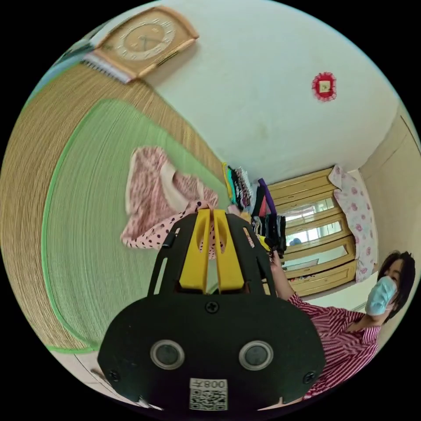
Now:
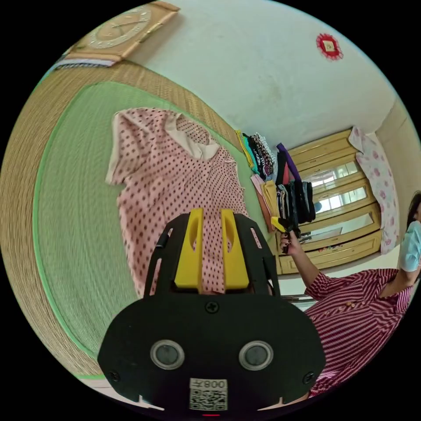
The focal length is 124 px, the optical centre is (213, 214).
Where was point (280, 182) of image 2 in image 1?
[256, 214]
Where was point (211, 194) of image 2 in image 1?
hidden
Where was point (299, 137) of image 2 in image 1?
[280, 174]
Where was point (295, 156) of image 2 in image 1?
[274, 191]
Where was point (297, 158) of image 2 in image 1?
[276, 192]
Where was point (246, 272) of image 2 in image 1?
on the gripper
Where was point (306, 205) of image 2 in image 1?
[278, 237]
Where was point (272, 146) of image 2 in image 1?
[254, 180]
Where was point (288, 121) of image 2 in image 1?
[271, 159]
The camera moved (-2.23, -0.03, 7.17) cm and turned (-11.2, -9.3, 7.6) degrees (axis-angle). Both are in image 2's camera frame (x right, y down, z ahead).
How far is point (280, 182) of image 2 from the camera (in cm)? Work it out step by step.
In image 1: (256, 214)
Lens distortion: too large to triangulate
Depth by eye ≈ 121.6 cm
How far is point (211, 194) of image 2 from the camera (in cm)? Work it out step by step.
In image 1: hidden, so can't triangulate
Depth by eye ≈ 41.0 cm
